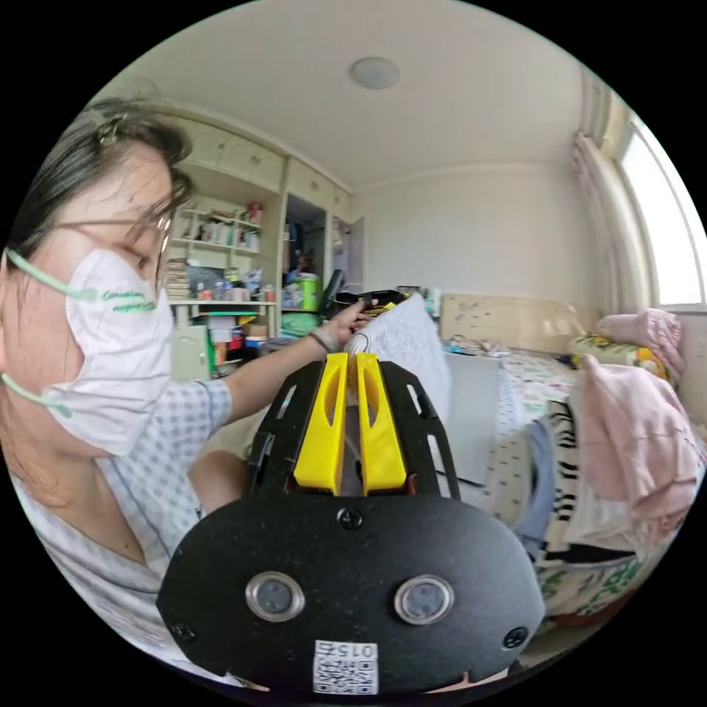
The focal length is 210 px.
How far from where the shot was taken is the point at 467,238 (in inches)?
79.48

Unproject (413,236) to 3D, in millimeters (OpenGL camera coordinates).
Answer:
(810, 1586, -2380)

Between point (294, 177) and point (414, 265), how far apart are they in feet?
6.204

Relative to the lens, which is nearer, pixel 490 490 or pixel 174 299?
pixel 490 490

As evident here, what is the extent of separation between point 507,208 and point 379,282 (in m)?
1.950

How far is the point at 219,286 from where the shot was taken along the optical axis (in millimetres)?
1697

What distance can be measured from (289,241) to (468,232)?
83.99 inches

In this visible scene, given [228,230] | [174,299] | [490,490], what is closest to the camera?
[490,490]

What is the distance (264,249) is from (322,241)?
2.681 ft

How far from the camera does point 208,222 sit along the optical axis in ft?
5.774

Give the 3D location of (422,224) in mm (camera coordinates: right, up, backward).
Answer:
(917, 1724, -2282)

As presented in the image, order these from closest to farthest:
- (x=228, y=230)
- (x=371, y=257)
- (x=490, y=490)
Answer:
(x=490, y=490), (x=228, y=230), (x=371, y=257)

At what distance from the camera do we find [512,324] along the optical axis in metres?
1.876

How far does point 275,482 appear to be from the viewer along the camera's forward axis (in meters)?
0.057

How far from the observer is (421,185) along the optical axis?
2163 millimetres

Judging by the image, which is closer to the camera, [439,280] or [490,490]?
[490,490]

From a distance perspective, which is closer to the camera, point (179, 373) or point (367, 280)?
point (179, 373)

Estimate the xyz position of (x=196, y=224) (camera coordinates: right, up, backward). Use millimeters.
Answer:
(-1746, 1511, -1661)

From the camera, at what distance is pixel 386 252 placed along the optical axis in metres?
2.620

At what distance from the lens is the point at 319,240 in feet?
8.560

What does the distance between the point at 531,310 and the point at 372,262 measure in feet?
6.956

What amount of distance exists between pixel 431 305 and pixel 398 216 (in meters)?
1.363

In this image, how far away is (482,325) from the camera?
207.1 cm
